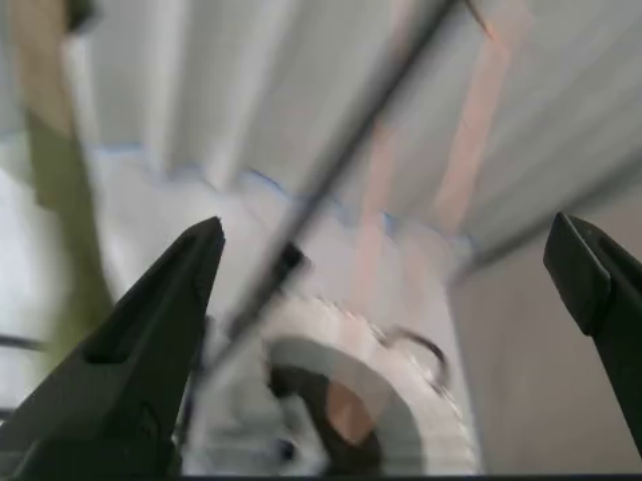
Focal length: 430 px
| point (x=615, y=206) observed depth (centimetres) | 103.2 |
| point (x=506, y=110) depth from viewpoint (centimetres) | 102.6 |
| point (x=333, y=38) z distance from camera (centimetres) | 90.7 |
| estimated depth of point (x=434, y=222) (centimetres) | 152.0 |
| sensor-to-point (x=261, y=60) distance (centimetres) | 91.7 |
